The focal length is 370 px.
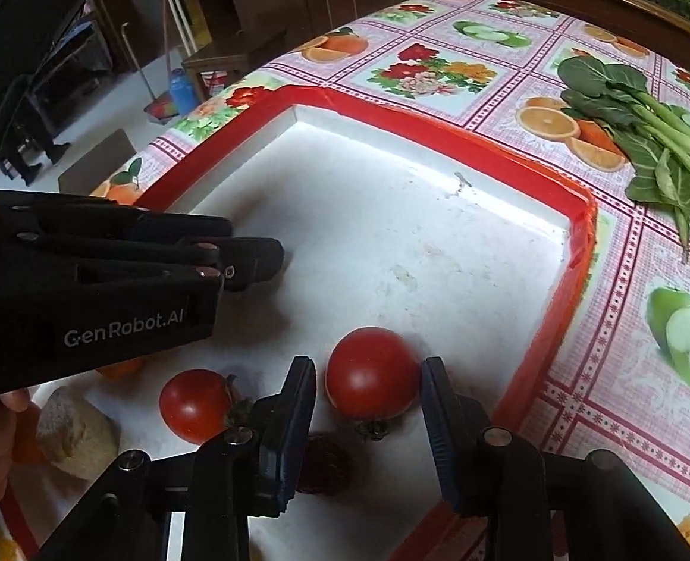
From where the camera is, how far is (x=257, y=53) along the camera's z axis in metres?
1.07

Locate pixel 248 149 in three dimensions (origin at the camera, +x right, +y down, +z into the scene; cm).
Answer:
(-6.2, -8.4, 21.9)

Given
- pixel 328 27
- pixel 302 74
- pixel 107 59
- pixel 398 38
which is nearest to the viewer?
pixel 302 74

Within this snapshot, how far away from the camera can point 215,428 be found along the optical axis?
11.4cm

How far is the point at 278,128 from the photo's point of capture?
22.7 cm

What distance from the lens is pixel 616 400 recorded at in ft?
0.37

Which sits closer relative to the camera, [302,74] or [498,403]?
[498,403]

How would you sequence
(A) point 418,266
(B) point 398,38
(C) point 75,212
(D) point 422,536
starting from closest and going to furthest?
1. (D) point 422,536
2. (C) point 75,212
3. (A) point 418,266
4. (B) point 398,38

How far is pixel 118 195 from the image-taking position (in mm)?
220

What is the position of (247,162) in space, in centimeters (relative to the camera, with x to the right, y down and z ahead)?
(-6.3, -7.5, 22.0)

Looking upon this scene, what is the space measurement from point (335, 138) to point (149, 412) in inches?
7.37

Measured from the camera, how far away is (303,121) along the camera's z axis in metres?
0.23

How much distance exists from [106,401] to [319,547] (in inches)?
4.74

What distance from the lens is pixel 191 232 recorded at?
0.524 feet

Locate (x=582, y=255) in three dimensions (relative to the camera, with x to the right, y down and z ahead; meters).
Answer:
(0.092, -0.009, 0.120)

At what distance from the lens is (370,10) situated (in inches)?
41.35

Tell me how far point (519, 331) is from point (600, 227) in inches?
3.27

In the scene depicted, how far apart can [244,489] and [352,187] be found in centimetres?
15.9

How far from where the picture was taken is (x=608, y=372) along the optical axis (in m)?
0.12

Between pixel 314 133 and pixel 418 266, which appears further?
pixel 314 133

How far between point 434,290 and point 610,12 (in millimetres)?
1060

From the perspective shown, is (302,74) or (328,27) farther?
(328,27)

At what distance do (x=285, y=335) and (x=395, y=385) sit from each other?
2.39 inches
